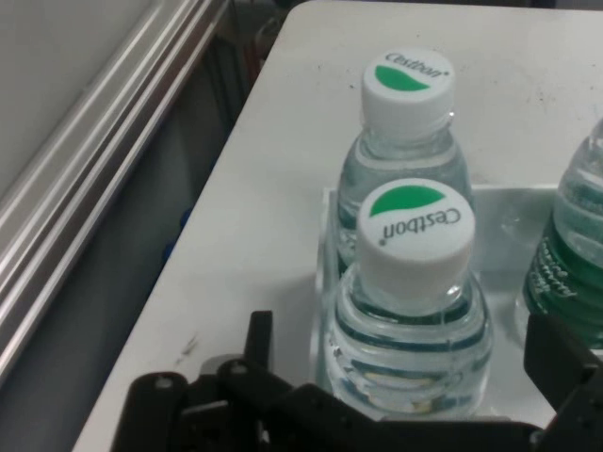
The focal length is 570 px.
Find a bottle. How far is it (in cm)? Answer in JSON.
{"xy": [407, 343], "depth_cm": 17.9}
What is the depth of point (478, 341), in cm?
19.1
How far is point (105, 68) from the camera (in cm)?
62.6
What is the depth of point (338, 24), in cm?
57.2
